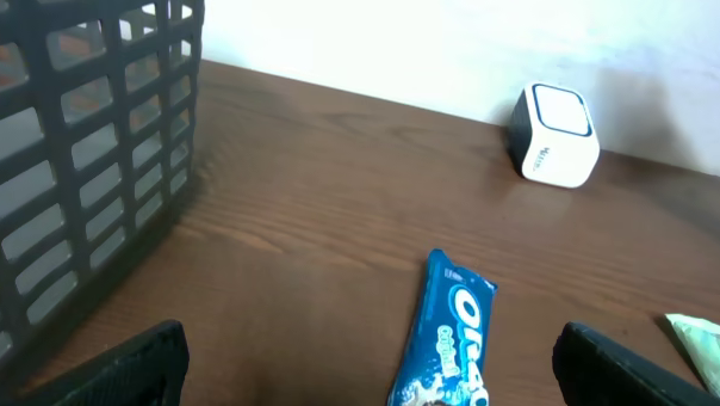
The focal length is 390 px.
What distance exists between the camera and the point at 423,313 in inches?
10.15

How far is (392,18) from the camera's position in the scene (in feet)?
1.732

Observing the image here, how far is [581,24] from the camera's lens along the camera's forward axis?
0.511 meters

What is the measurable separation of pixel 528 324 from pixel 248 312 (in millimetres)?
213

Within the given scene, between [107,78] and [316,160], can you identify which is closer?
[107,78]

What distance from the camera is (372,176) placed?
0.422 meters

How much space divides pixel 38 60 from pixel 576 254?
0.423m

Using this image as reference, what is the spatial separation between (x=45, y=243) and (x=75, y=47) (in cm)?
8.4

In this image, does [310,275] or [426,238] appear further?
[426,238]

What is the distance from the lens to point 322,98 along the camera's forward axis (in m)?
0.552

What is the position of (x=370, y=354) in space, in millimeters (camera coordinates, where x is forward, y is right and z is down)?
(255, 7, 100)

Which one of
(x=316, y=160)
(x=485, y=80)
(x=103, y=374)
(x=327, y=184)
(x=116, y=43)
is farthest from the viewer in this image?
(x=485, y=80)

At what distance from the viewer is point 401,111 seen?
0.568m

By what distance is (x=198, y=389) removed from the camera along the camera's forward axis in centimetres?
21.8

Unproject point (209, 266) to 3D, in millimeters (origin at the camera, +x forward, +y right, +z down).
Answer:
(286, -110, 47)

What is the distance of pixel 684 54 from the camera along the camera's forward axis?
1.712ft

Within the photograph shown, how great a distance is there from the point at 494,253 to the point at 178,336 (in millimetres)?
313

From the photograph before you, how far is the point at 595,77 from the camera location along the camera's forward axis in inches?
21.63

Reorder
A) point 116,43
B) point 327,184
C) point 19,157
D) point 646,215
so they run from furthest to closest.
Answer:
point 646,215, point 327,184, point 116,43, point 19,157

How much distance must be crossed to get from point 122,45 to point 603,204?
1.676ft

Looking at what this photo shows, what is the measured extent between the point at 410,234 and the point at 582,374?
27.6 cm

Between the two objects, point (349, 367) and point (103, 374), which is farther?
point (349, 367)

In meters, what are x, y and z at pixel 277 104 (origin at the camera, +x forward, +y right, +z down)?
(0.512, -0.109, -0.129)
